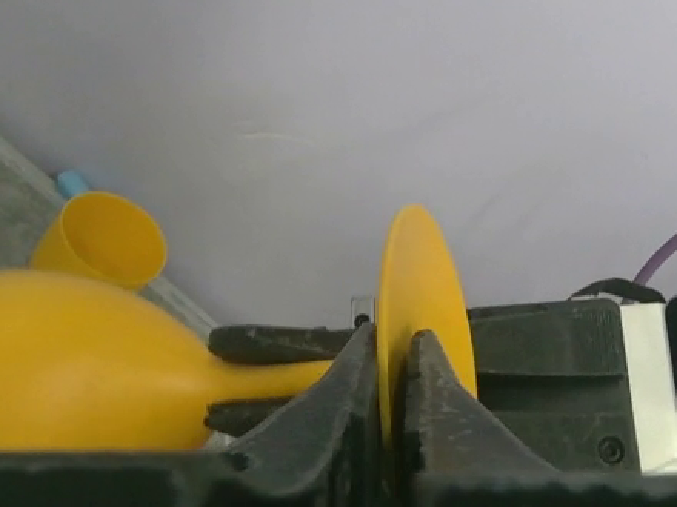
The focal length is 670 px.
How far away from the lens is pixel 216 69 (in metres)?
0.660

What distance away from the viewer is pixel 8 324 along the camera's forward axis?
15.1cm

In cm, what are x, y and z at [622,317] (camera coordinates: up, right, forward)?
(-2.1, 9.2, 20.5)

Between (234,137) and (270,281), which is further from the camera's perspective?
(270,281)

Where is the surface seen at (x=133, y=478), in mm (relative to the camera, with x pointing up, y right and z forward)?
(-11, -10, 35)

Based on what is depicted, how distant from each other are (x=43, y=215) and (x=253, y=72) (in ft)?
0.842

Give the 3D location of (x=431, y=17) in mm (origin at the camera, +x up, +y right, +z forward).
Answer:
(208, 83, 578)

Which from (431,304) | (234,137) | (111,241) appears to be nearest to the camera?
(431,304)

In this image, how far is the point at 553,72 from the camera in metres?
0.571

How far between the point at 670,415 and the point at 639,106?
0.441m

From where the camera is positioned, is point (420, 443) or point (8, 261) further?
point (8, 261)

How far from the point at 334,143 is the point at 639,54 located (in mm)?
295

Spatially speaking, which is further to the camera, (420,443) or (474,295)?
(474,295)

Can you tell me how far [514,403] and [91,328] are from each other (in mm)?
115

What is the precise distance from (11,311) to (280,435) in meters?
0.093

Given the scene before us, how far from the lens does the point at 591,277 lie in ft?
2.155

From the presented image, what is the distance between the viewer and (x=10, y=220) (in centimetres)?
67.6

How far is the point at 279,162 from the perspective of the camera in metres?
0.692

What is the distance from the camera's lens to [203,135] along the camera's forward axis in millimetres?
699

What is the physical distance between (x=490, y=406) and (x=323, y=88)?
0.494m

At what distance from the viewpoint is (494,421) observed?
3.47 inches

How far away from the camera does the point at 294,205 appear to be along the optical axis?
28.01 inches

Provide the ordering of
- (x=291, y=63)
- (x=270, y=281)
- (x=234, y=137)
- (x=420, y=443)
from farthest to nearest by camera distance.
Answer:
(x=270, y=281) → (x=234, y=137) → (x=291, y=63) → (x=420, y=443)
